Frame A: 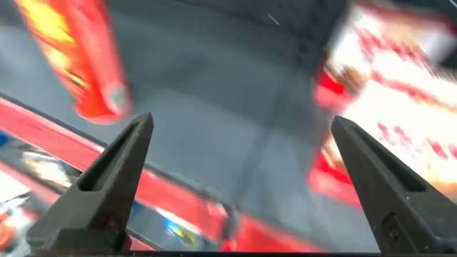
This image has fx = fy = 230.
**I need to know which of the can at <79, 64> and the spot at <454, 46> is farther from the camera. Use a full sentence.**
Out of the can at <79, 64> and the spot at <454, 46>, the one further from the camera is the spot at <454, 46>.

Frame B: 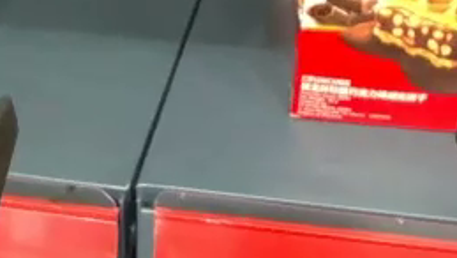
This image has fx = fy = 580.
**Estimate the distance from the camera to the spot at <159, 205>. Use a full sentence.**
From the viewpoint of this photo, the spot at <159, 205> is 24.0 centimetres away.

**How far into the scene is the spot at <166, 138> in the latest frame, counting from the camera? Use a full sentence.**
Measured from the camera, the spot at <166, 138> in the latest frame is 27.2 centimetres away.

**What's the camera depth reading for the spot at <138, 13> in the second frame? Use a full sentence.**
The spot at <138, 13> in the second frame sits 36.5 centimetres from the camera.

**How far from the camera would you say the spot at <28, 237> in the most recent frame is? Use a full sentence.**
From where the picture was taken, the spot at <28, 237> in the most recent frame is about 24.9 centimetres away.

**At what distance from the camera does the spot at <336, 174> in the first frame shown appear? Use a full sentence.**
The distance from the camera to the spot at <336, 174> in the first frame shown is 23.7 centimetres.

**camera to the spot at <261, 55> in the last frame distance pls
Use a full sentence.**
Relative to the camera, the spot at <261, 55> in the last frame sits at a depth of 32.8 centimetres.

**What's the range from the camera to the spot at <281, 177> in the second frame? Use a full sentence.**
The camera sees the spot at <281, 177> in the second frame at a depth of 25.2 centimetres.

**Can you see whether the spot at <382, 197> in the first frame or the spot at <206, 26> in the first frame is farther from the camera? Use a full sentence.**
Between the spot at <382, 197> in the first frame and the spot at <206, 26> in the first frame, the object deeper in the scene is the spot at <206, 26> in the first frame.

